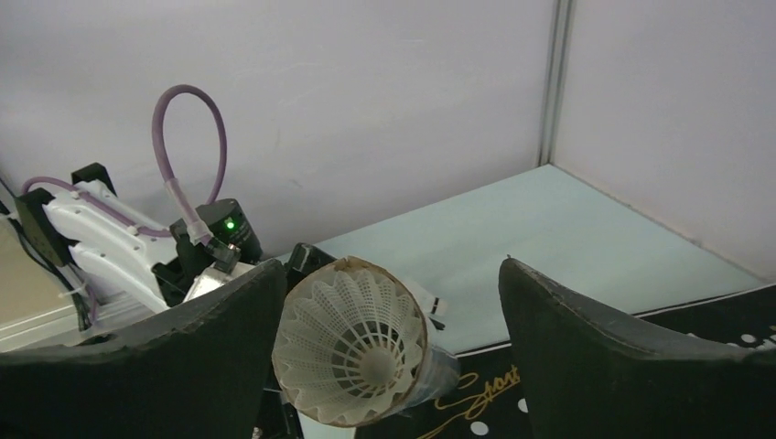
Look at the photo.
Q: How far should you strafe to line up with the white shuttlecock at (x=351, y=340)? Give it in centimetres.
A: Looks like 2 centimetres left.
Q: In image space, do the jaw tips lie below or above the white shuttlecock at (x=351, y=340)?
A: The jaw tips appear above the white shuttlecock at (x=351, y=340) in the image.
